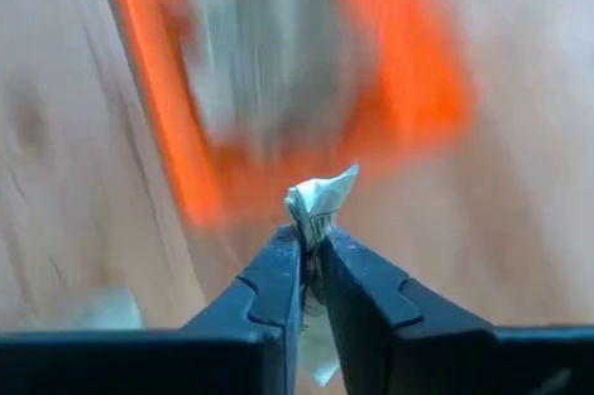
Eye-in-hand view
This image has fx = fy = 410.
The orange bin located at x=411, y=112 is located one hundred nineteen millimetres from the end effector's fingertips.
